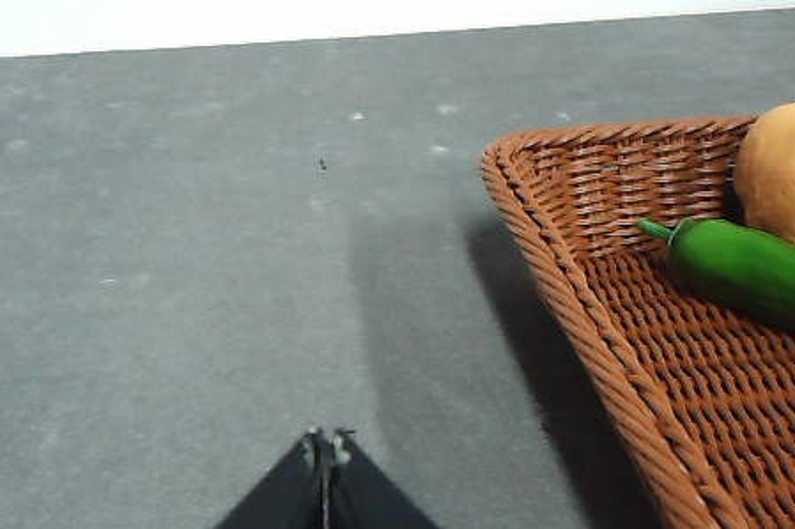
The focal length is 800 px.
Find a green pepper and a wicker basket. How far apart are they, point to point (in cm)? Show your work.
Green pepper: at (794, 289), depth ≈ 30.3 cm
Wicker basket: at (746, 427), depth ≈ 27.4 cm
Offset across the image ≈ 5.8 cm
Depth offset = 30.3 − 27.4 = 2.9 cm
Straight-line distance = √(offset across the image² + depth offset²) = √(5.8² + 2.9²) = 6.5 cm
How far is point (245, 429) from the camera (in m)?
0.304
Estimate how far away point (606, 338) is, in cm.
24.2
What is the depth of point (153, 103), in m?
0.607
